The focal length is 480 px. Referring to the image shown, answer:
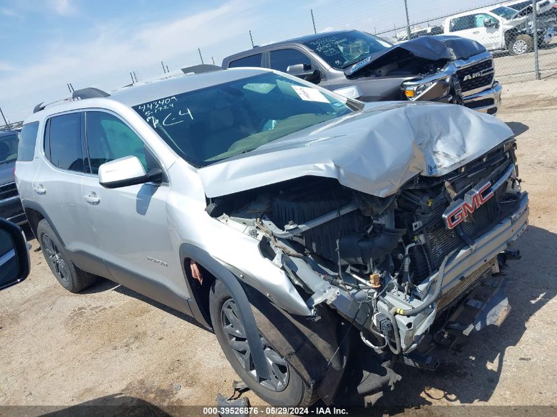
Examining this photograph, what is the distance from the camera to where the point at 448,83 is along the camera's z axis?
21.2ft

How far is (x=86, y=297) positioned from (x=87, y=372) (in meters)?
1.66

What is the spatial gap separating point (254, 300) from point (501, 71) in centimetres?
1423

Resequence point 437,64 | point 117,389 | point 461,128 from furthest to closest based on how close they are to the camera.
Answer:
1. point 437,64
2. point 117,389
3. point 461,128

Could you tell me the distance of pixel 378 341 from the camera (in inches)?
99.4

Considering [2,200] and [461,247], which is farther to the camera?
[2,200]

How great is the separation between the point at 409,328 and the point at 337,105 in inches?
88.9

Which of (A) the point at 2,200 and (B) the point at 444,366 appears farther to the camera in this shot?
(A) the point at 2,200

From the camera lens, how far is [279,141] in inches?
128

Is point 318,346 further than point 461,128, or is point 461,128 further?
point 461,128

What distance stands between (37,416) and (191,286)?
155cm

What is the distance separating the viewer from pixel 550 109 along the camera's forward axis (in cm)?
855

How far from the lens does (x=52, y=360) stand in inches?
168

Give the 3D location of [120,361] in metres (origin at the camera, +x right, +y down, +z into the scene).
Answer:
(-1.31, 1.27, 4.00)

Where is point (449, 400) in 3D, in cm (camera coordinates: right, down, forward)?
(100, 112, 282)

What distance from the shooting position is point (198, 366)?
12.0 feet

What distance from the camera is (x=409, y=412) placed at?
2787 millimetres

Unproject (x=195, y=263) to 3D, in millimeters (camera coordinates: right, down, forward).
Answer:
(-539, 355, 3143)

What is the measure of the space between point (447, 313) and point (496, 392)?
0.50m

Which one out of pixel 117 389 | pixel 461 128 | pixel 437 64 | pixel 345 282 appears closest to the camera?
pixel 345 282

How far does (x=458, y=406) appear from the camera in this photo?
2758 millimetres

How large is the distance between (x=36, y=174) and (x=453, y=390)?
4300 mm

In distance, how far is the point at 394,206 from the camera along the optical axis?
2607 mm
